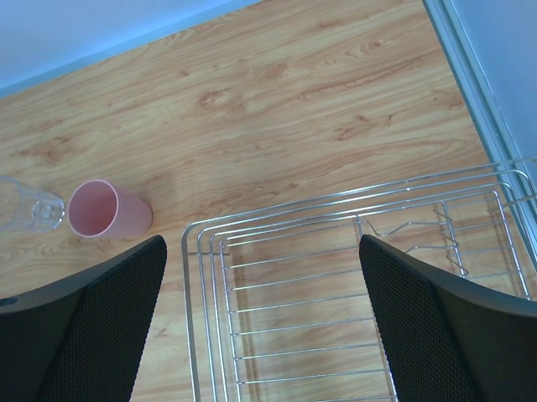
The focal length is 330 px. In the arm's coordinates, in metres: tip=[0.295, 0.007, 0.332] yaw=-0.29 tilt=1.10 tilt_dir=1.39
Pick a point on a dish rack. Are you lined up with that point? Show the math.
Dish rack: at (282, 328)
Spot straight below the gripper: (313, 263)
Offset right in the picture ~ -0.045 m
Offset up in the picture ~ -0.087 m
Picture right, in the arm's axes = (cos(yaw), sin(yaw)) = (cos(-0.29), sin(-0.29)) = (0.958, -0.286)
Picture up, in the arm's axes = (-sin(yaw), cos(yaw)) = (0.286, 0.958)
Move = offset right * picture right + offset up * picture up = -0.045 * (0.958, -0.286) + (-0.087) * (0.286, 0.958) = (-0.068, -0.070) m
Target = tip + move = (0.295, 0.007) + (-0.068, -0.070) = (0.227, -0.063) m
Distance to move = sqrt((-0.068)**2 + (-0.070)**2) = 0.098 m
Lined up (within 0.02 m)? 0.098 >= 0.02, so no
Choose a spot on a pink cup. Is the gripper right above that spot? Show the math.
Pink cup: at (105, 211)
Spot straight below the gripper: (313, 263)
Offset right in the picture ~ -0.303 m
Offset up in the picture ~ 0.077 m
Picture right, in the arm's axes = (cos(yaw), sin(yaw)) = (cos(-0.29), sin(-0.29)) = (0.958, -0.286)
Picture up, in the arm's axes = (-sin(yaw), cos(yaw)) = (0.286, 0.958)
Move = offset right * picture right + offset up * picture up = -0.303 * (0.958, -0.286) + 0.077 * (0.286, 0.958) = (-0.268, 0.160) m
Target = tip + move = (0.295, 0.007) + (-0.268, 0.160) = (0.027, 0.167) m
Distance to move = sqrt((-0.268)**2 + 0.160**2) = 0.312 m
Lined up (within 0.02 m)? 0.312 >= 0.02, so no
